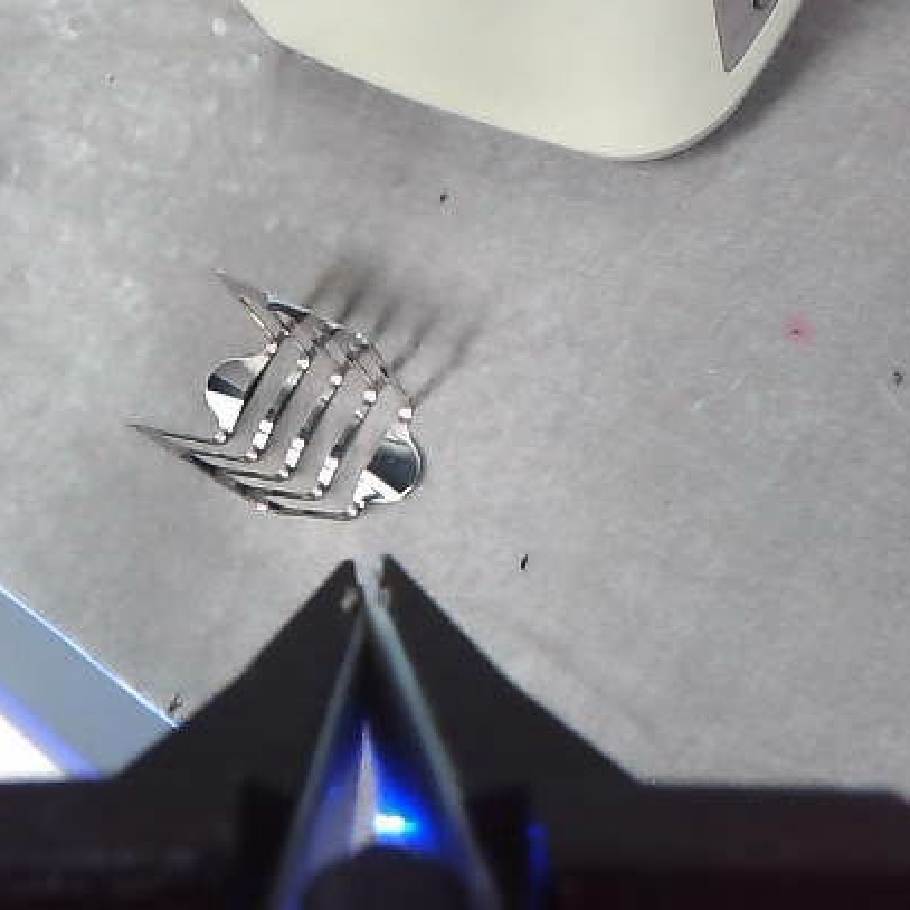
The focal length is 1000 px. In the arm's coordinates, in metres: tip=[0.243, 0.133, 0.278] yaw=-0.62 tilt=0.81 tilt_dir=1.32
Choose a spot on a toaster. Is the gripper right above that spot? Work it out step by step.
Toaster: pixel (591, 3)
Where the gripper would land: (628, 734)
Gap right in the picture ≈ 0.021 m (measured parallel to the ground, though from here the point appears left of the landing spot)
Gap up in the picture ≈ 0.202 m
Picture right, in the arm's axes = (cos(yaw), sin(yaw)) = (cos(-0.62), sin(-0.62)) = (0.814, -0.581)
Picture up, in the arm's axes = (-sin(yaw), cos(yaw)) = (0.581, 0.814)
Move = gap right × picture right + gap up × picture up = 0.021 × (0.814, -0.581) + 0.202 × (0.581, 0.814) = (0.134, 0.152) m
Goal = tip + move = (0.243, 0.133) + (0.134, 0.152) = (0.377, 0.285) m
Length of the move = √(0.134² + 0.152²) = 0.203 m
Lined up (within 0.02 m)? 0.203 ≥ 0.02, so no
